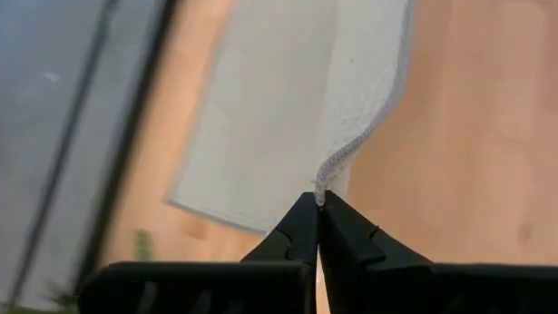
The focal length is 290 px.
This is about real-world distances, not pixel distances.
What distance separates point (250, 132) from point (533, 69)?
32.2cm

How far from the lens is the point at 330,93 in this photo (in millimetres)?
358

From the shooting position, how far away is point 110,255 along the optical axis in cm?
39.6

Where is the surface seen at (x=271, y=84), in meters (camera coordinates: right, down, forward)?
(-0.009, -0.094, 0.383)

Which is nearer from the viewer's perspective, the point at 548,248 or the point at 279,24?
the point at 548,248

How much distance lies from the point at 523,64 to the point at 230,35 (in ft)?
1.174

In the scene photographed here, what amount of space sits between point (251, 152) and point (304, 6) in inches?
8.28

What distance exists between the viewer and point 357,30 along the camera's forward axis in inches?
14.36

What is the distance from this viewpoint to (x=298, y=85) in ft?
1.220

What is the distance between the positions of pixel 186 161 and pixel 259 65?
161 mm

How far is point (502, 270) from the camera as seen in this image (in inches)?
1.36

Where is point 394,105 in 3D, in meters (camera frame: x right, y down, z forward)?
(0.133, -0.059, 0.335)

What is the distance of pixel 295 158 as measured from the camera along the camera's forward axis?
13.93 inches

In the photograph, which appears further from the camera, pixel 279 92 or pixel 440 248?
pixel 279 92

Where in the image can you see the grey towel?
[327,177]

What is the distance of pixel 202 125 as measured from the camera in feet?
1.305

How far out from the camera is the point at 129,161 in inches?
16.47
